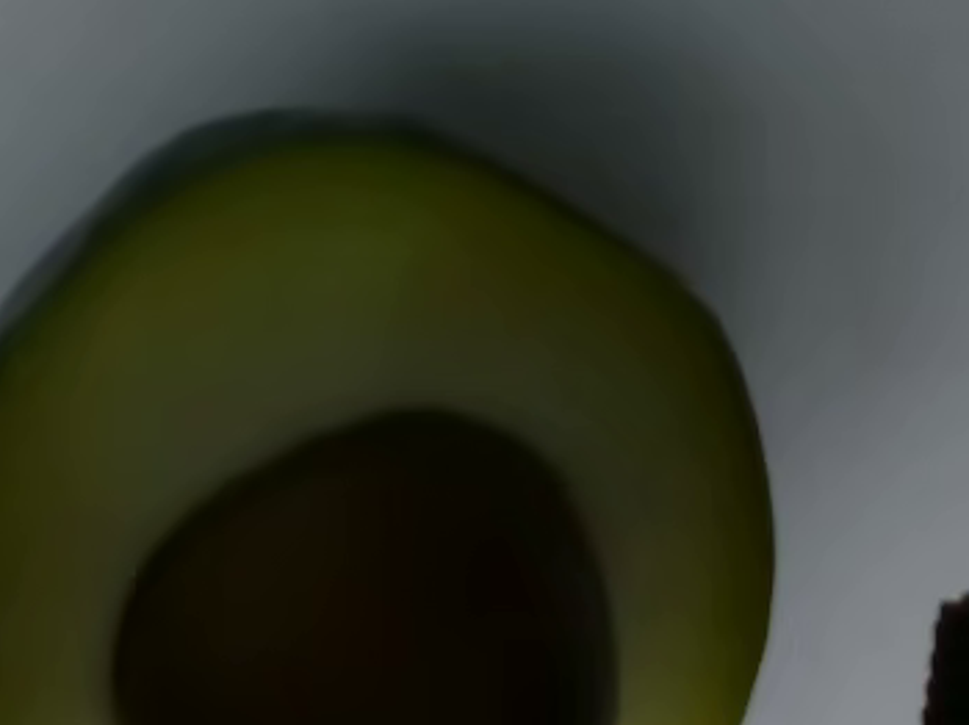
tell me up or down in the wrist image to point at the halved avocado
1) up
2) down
1)
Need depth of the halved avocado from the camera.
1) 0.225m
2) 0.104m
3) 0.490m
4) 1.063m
2)
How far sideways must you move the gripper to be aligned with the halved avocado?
Left by 0.004m
